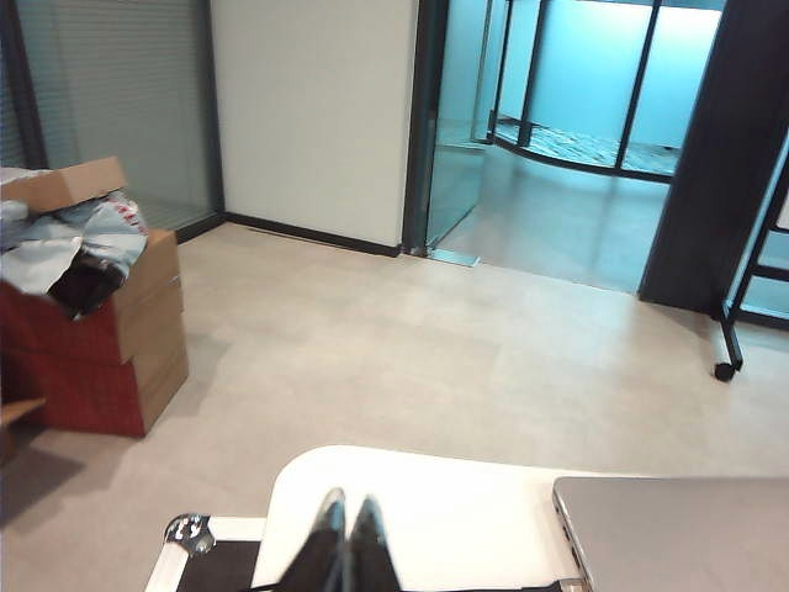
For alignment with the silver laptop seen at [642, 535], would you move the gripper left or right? right
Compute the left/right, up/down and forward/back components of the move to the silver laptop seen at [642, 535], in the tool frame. right by 164 mm, down by 238 mm, forward by 186 mm
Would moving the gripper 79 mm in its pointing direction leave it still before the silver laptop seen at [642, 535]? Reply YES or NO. YES
